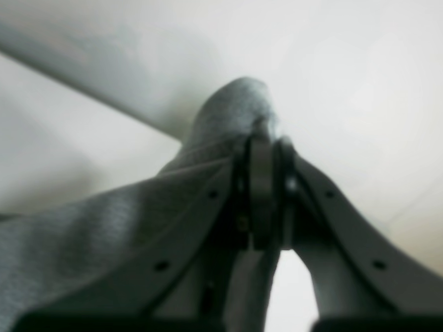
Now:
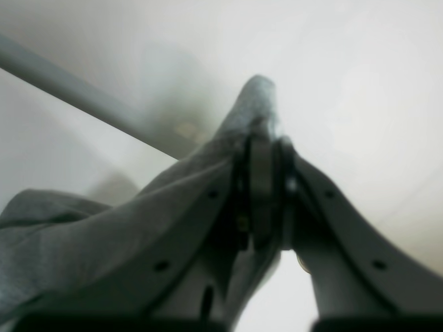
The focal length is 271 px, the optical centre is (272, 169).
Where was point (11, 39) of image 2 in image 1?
[21, 34]
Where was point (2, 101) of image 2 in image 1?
[16, 94]
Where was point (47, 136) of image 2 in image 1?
[63, 128]
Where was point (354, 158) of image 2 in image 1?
[375, 138]
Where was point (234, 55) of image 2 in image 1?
[246, 35]
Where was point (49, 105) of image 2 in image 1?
[63, 97]
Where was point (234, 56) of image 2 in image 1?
[246, 36]
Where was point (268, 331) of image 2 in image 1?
[295, 318]
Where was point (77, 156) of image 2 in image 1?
[94, 147]
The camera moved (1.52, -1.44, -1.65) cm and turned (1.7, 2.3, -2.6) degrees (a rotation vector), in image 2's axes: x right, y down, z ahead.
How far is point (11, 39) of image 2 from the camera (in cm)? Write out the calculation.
Match in image 1: (21, 34)
Lens distortion: too large to triangulate
Estimated depth: about 51.6 cm
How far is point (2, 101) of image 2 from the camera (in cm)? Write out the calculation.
Match in image 1: (16, 94)
Lens distortion: small
Corrected for the turn = (16, 94) rotated by (-1.7, -2.3, 2.6) degrees = (1, 88)
Parallax in y = 88 - 101 = -13 px
Pixels from centre = 88 - 169 = -81 px
Depth = (focal length * move down - pixels from centre * move ahead) / parallax = (271 * (-1.44) - (-81) * (-1.65)) / (-13) = (-390.24 - 133.65) / (-13) = -523.89 / (-13) = 40.3 cm
